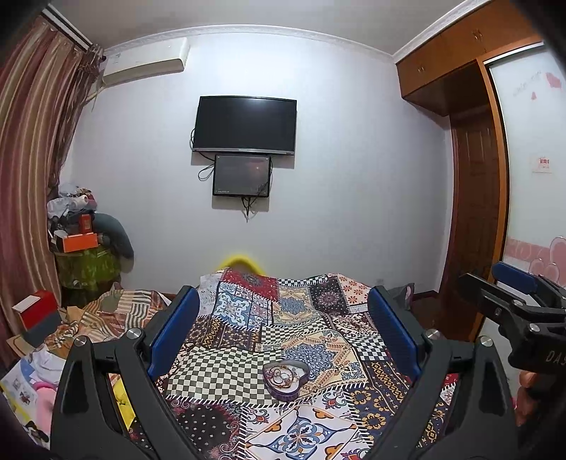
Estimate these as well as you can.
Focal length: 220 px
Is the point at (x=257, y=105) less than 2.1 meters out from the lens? Yep.
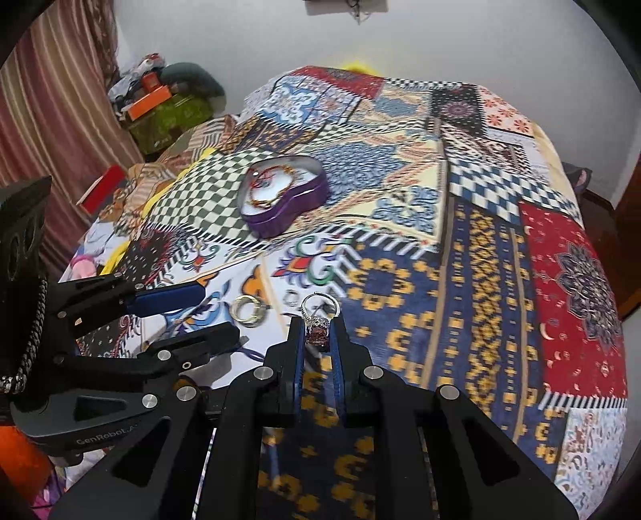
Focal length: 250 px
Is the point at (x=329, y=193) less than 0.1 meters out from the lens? Nope.
